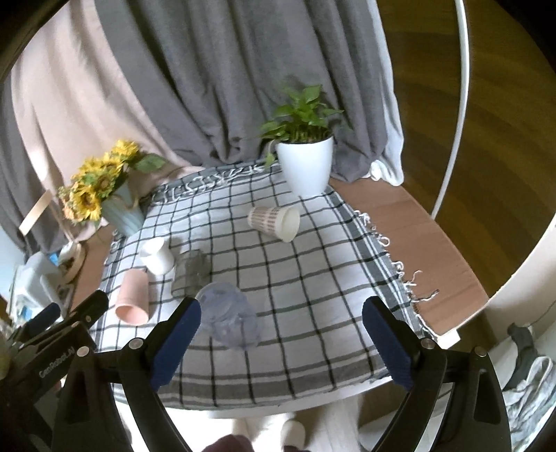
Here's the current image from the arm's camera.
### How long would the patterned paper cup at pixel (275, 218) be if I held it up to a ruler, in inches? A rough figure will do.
I make the patterned paper cup at pixel (275, 218) about 4 in.

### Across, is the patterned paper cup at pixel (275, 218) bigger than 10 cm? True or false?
false

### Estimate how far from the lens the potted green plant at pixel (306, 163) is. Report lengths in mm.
It's roughly 464 mm from the lens.

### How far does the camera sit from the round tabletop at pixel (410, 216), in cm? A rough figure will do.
Looks like 46 cm.

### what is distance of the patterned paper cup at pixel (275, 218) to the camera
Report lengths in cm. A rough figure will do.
41 cm, roughly.

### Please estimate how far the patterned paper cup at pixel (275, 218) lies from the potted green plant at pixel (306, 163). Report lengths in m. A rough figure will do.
roughly 0.16 m

